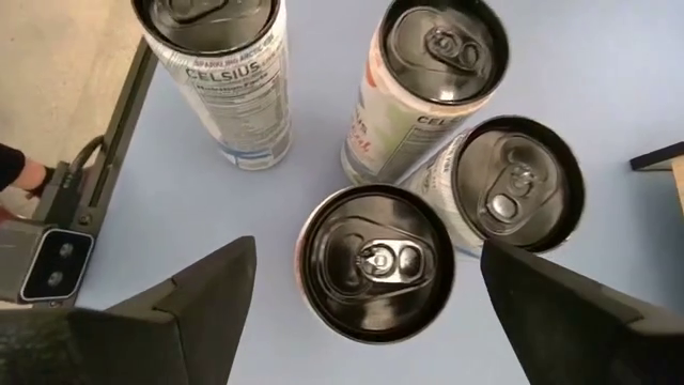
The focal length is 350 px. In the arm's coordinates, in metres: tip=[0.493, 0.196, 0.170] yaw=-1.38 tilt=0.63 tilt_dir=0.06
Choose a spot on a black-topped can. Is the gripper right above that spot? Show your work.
Black-topped can: pixel (375, 263)
Spot straight below the gripper: (372, 255)
Error right in the image ≈ 0.002 m
Error up in the image ≈ -0.002 m
Image right, in the arm's axes = (cos(yaw), sin(yaw)) = (cos(-1.38), sin(-1.38)) = (0.190, -0.982)
Image up, in the arm's axes = (-sin(yaw), cos(yaw)) = (0.982, 0.190)
Move = error right × image right + error up × image up = 0.002 × (0.190, -0.982) + (-0.002) × (0.982, 0.190) = (-0.002, -0.002) m
Target = tip + move = (0.493, 0.196) + (-0.002, -0.002) = (0.491, 0.194) m
Length of the move = √((-0.002)² + (-0.002)²) = 0.003 m
Lined up (within 0.02 m)? 0.003 < 0.02, so yes
